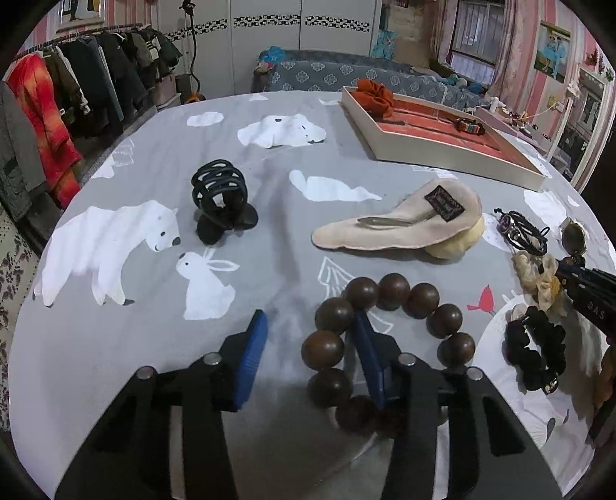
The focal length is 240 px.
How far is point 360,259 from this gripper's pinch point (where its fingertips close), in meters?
0.051

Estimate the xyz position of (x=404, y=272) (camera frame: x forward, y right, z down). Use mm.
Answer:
(148, 63, 13)

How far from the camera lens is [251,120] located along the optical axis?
293 mm

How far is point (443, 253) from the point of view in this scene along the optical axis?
14.6cm

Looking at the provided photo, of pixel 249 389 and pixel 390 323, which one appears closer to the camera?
pixel 249 389

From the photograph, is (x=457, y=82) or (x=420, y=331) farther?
(x=457, y=82)

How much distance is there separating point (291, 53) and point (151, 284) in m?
3.259

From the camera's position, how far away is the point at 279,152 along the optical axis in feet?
0.777

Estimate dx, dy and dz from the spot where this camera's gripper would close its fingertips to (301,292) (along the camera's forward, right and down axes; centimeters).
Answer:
(0.6, -0.4, -1.2)

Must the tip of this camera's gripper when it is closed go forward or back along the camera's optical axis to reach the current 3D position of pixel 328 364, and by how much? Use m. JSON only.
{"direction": "back", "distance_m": 0.028}

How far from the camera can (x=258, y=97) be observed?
0.376 m

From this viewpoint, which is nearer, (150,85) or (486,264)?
(486,264)

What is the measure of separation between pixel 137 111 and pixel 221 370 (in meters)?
2.374

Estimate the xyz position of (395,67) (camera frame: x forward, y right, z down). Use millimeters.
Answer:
(2325, 1187, -2516)

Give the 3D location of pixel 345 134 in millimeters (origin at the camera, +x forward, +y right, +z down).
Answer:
(280, 48, -155)

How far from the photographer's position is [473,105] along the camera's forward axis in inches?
53.42

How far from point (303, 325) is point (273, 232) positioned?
72 millimetres

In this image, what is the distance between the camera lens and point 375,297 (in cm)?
12.3

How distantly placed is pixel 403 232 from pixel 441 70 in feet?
12.255

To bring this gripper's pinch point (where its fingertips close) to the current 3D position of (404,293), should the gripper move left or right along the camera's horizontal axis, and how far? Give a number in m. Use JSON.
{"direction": "right", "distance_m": 0.055}

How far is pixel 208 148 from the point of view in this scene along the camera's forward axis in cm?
24.1

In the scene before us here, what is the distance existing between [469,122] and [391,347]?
52.1cm

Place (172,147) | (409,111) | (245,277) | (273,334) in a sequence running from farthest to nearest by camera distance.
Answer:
(409,111) > (172,147) > (245,277) > (273,334)

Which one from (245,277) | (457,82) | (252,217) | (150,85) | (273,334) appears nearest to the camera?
(273,334)

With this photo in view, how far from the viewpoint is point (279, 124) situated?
0.281 m

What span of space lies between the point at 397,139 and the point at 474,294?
173 mm

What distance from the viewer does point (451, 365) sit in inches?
4.11
